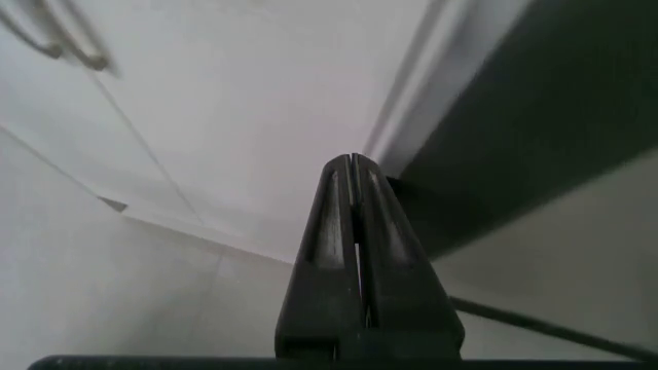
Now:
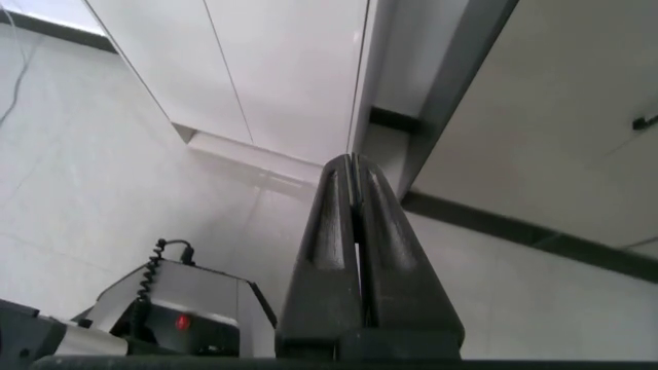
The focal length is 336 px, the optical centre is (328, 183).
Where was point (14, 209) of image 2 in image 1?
out of view
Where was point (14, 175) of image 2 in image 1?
out of view
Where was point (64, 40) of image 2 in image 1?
out of view
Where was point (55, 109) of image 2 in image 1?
out of view
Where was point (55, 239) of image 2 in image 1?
out of view
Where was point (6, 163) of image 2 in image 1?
out of view
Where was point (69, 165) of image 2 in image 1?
out of view
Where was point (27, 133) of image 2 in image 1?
out of view
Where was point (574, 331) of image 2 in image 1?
out of view
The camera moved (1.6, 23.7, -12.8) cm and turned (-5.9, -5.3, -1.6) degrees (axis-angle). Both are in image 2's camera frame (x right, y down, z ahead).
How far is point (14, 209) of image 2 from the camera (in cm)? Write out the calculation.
Same point in image 1: out of view, so can't triangulate
Depth by eye ≈ 103.5 cm
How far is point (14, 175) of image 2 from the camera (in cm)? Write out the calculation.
Same point in image 1: out of view, so can't triangulate
Depth by eye ≈ 107.3 cm
